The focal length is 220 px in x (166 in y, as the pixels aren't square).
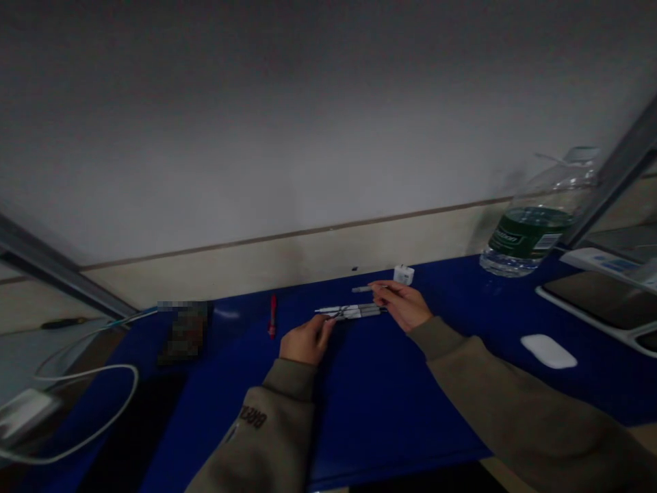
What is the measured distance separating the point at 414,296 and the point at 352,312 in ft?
0.448

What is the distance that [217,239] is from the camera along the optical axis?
0.417 metres

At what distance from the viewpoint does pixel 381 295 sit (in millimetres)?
380

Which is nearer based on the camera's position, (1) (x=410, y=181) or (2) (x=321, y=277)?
(1) (x=410, y=181)

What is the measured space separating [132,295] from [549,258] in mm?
1020

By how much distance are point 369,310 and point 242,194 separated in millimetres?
379

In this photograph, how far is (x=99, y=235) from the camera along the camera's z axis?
398mm

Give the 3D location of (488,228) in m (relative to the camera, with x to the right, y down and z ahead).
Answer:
(0.394, -0.058, 0.559)

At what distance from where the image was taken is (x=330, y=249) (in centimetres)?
51.9

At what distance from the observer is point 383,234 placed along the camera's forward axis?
1.700 ft

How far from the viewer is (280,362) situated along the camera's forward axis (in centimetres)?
33.7

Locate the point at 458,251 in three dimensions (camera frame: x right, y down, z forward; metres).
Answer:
(0.339, 0.017, 0.590)

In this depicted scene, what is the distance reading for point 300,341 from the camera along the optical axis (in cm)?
34.7

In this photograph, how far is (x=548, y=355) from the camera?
0.334 metres

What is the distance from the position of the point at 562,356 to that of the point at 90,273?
0.874 meters

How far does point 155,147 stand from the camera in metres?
0.338

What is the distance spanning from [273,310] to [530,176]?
2.100 feet

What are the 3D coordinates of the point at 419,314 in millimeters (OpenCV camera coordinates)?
(144, 143, 353)

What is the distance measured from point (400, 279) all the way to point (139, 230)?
1.756 feet
